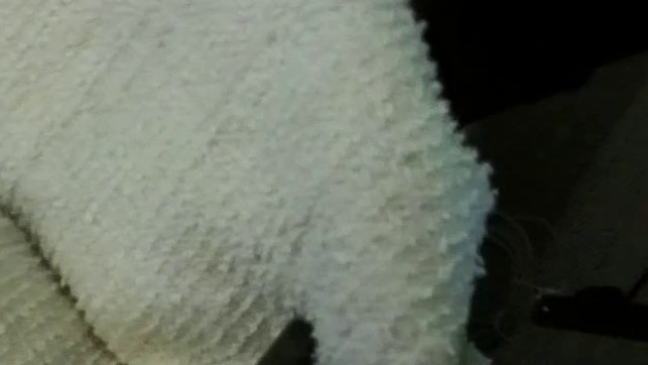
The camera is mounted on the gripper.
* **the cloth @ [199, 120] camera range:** 0.162 m
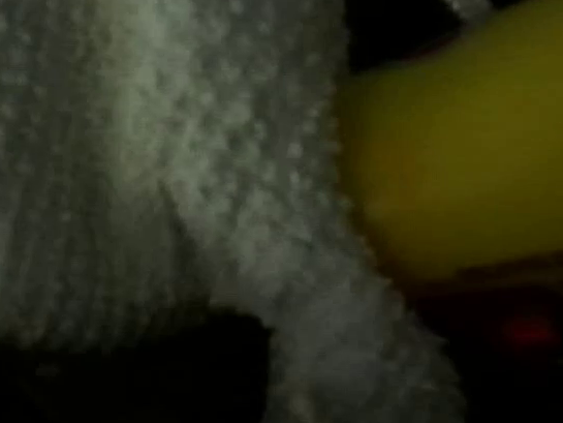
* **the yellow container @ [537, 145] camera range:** 0.116 m
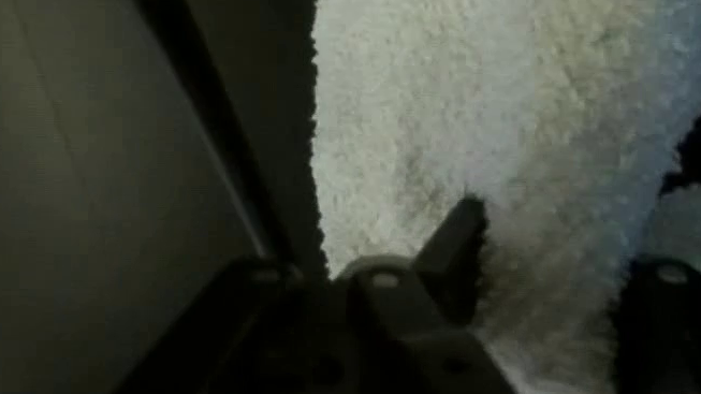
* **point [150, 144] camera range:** 0.282 m
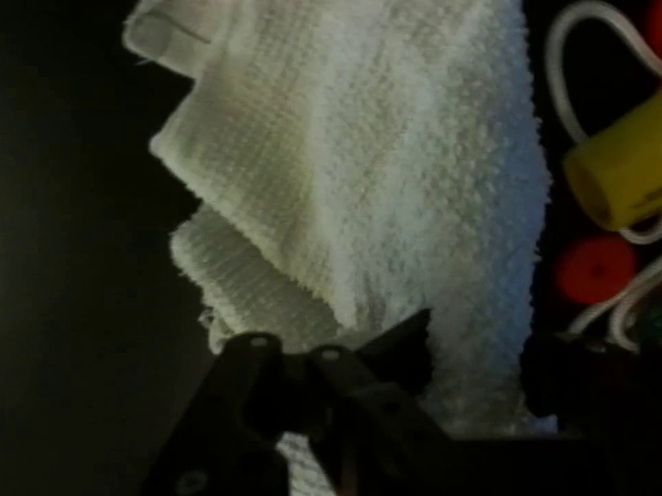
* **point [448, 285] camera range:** 0.138 m
